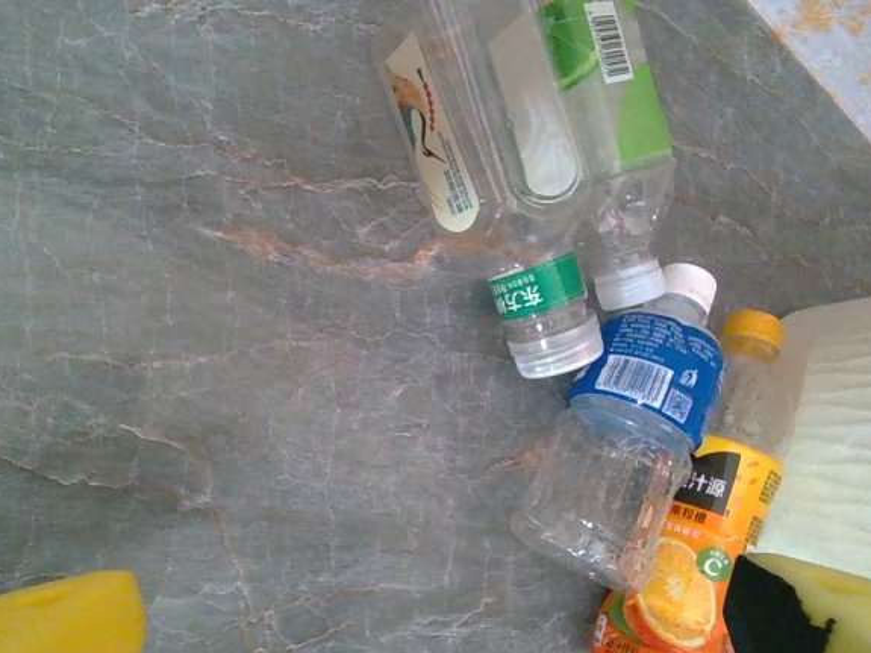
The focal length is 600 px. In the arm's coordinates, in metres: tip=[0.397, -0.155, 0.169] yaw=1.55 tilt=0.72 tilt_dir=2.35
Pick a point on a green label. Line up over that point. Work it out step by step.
Green label: pixel (538, 288)
Where the gripper would land: (223, 474)
Gap right in the picture ≈ 0.117 m
Gap up in the picture ≈ 0.073 m
Picture right, in the arm's axes = (cos(yaw), sin(yaw)) = (cos(1.55), sin(1.55)) = (0.021, 1.000)
Picture up, in the arm's axes = (-sin(yaw), cos(yaw)) = (-1.000, 0.021)
Move = gap right * picture right + gap up * picture up = 0.117 * (0.021, 1.000) + 0.073 * (-1.000, 0.021) = (-0.071, 0.119) m
New position = tip + move = (0.397, -0.155) + (-0.071, 0.119) = (0.326, -0.036) m
Length of the move = sqrt((-0.071)^2 + 0.119^2) = 0.139 m
Lined up to begin with (within 0.02 m)? 0.139 >= 0.02, so no
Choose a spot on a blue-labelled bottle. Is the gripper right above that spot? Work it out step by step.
Blue-labelled bottle: pixel (615, 465)
Where the gripper would land: (223, 474)
Gap right in the picture ≈ 0.149 m
Gap up in the picture ≈ -0.002 m
Picture right, in the arm's axes = (cos(yaw), sin(yaw)) = (cos(1.55), sin(1.55)) = (0.021, 1.000)
Picture up, in the arm's axes = (-sin(yaw), cos(yaw)) = (-1.000, 0.021)
Move = gap right * picture right + gap up * picture up = 0.149 * (0.021, 1.000) + (-0.002) * (-1.000, 0.021) = (0.005, 0.149) m
New position = tip + move = (0.397, -0.155) + (0.005, 0.149) = (0.402, -0.006) m
Length of the move = sqrt(0.005^2 + 0.149^2) = 0.149 m
Lined up (within 0.02 m)? 0.149 >= 0.02, so no
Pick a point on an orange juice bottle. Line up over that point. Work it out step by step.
Orange juice bottle: pixel (662, 635)
Where the gripper would land: (223, 474)
Gap right in the picture ≈ 0.181 m
Gap up in the picture ≈ -0.081 m
Picture right, in the arm's axes = (cos(yaw), sin(yaw)) = (cos(1.55), sin(1.55)) = (0.021, 1.000)
Picture up, in the arm's axes = (-sin(yaw), cos(yaw)) = (-1.000, 0.021)
Move = gap right * picture right + gap up * picture up = 0.181 * (0.021, 1.000) + (-0.081) * (-1.000, 0.021) = (0.085, 0.179) m
New position = tip + move = (0.397, -0.155) + (0.085, 0.179) = (0.482, 0.024) m
Length of the move = sqrt(0.085^2 + 0.179^2) = 0.198 m
Lined up to begin with (within 0.02 m)? 0.198 >= 0.02, so no
